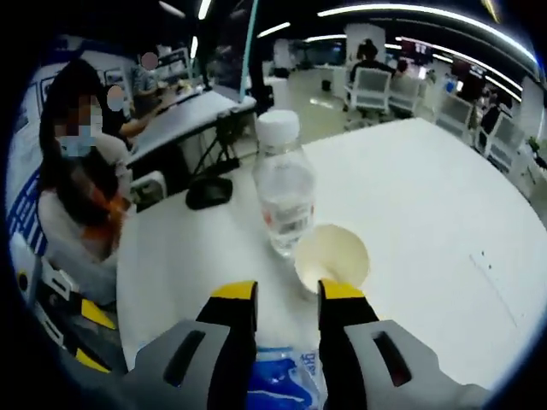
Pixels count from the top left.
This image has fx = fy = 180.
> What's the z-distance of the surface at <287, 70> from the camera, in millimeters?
3545
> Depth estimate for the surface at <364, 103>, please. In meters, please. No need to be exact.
1.78
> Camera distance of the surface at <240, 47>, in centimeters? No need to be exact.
23
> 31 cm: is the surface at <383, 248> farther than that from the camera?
nope
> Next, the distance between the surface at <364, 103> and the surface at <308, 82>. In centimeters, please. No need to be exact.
239
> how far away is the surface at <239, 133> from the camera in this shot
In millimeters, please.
2066
